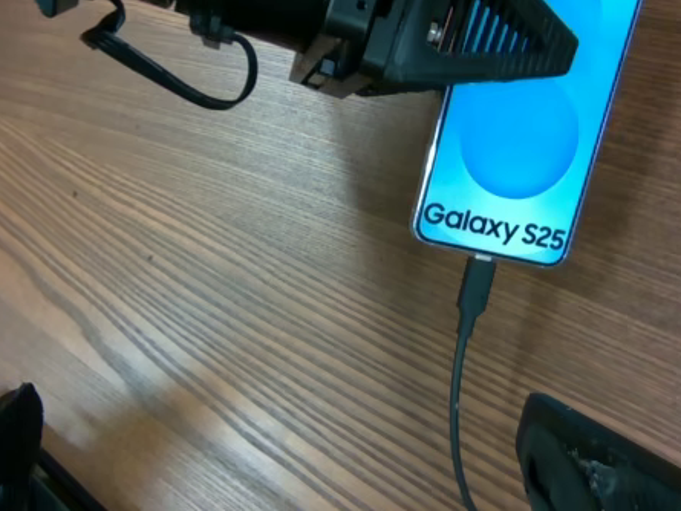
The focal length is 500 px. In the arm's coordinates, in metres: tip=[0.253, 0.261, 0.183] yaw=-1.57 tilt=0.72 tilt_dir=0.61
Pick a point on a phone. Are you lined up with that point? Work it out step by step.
Phone: at (518, 133)
Going straight down, the gripper lands at: (443, 346)
Offset right in the picture ≈ 0.044 m
Offset up in the picture ≈ 0.091 m
Picture right, in the arm's axes = (cos(yaw), sin(yaw)) = (cos(-1.57), sin(-1.57)) = (0.001, -1.000)
Picture up, in the arm's axes = (-sin(yaw), cos(yaw)) = (1.000, 0.001)
Move = offset right · picture right + offset up · picture up = 0.044 · (0.001, -1.000) + 0.091 · (1.000, 0.001) = (0.091, -0.044) m
Target = tip + move = (0.253, 0.261) + (0.091, -0.044) = (0.344, 0.217) m
Distance to move = √(0.091² + (-0.044)²) = 0.101 m
Lined up (within 0.02 m)? 0.101 ≥ 0.02, so no
